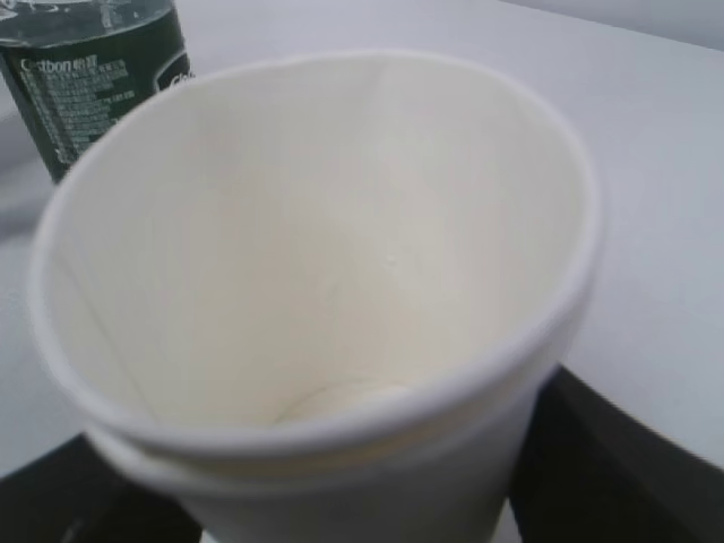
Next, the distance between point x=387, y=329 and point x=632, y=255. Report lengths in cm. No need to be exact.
11 centimetres
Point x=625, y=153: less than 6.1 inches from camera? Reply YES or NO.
NO
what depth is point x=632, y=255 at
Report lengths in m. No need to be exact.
0.20 metres
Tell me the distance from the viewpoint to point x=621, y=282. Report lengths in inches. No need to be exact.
7 inches
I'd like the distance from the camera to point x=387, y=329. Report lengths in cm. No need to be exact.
14 centimetres
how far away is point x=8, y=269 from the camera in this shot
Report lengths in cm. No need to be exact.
22 centimetres
